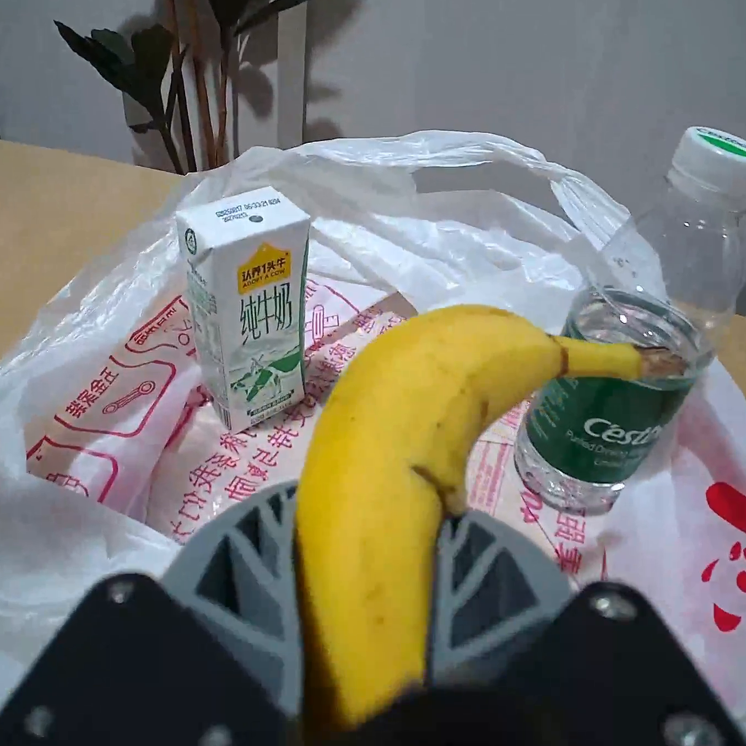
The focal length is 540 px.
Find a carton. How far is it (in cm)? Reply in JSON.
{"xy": [246, 316], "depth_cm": 24.4}
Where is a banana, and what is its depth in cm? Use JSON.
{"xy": [394, 446], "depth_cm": 10.2}
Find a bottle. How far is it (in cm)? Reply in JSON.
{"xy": [642, 325], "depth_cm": 19.5}
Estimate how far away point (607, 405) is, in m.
0.217
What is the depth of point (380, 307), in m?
0.370
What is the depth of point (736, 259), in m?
0.184
